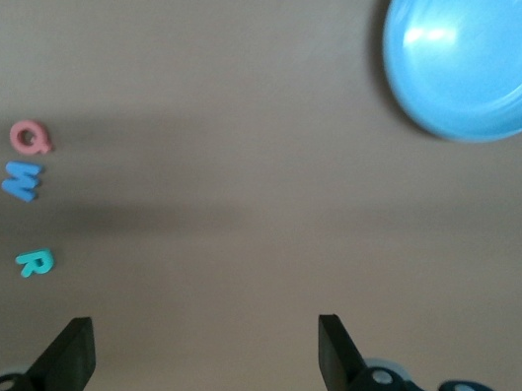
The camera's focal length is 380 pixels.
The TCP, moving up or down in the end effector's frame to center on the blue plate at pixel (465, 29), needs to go 18.1 centimeters up.
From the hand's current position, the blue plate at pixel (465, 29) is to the right.
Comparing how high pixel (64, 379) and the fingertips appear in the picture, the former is lower.
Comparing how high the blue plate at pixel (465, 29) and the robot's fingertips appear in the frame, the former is higher.
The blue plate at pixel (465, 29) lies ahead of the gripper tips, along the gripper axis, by 21.1 centimeters.
